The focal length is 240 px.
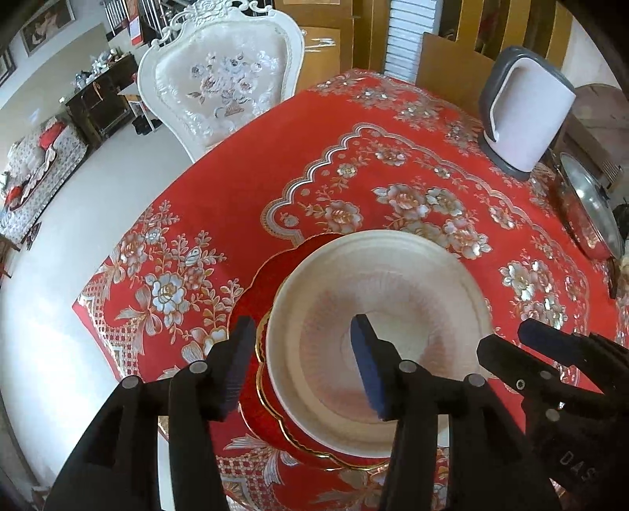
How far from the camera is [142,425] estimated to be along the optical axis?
0.050 m

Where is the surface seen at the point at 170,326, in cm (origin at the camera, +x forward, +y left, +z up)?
(23.5, 14.8, -7.6)

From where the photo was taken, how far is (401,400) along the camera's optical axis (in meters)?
0.063

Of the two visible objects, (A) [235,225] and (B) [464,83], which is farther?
(B) [464,83]

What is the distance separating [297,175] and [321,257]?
0.199 meters

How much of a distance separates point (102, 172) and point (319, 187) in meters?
2.513

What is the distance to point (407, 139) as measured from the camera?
35.1cm

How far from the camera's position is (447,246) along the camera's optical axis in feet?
0.846

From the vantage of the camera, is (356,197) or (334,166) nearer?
(356,197)

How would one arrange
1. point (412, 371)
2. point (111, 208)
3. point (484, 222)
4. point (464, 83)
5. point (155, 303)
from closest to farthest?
point (412, 371)
point (155, 303)
point (484, 222)
point (464, 83)
point (111, 208)

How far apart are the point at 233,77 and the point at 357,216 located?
0.607 m

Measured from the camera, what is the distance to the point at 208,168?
0.342 m

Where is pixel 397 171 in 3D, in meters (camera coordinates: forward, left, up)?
(0.316, -0.136, 0.124)

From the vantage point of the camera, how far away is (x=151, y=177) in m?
1.506

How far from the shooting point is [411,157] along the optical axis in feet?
1.081

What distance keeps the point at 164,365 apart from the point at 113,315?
0.359 feet

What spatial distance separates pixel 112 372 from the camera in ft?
0.704
